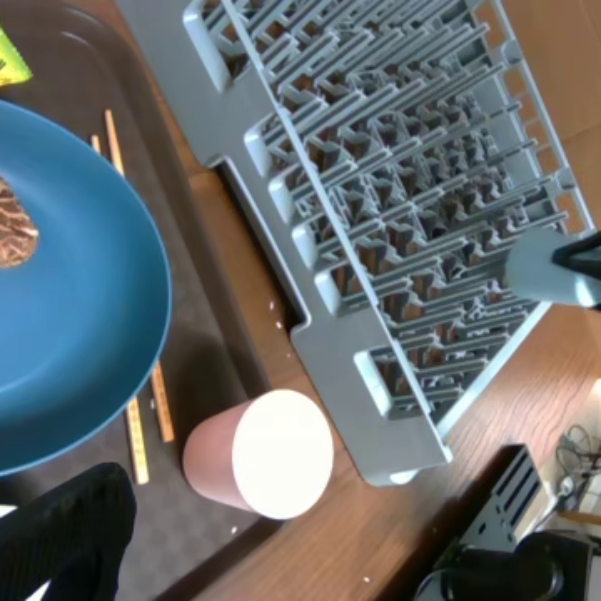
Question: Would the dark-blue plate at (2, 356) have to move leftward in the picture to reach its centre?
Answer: no

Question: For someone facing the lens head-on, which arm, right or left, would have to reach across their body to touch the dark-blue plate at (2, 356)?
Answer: left

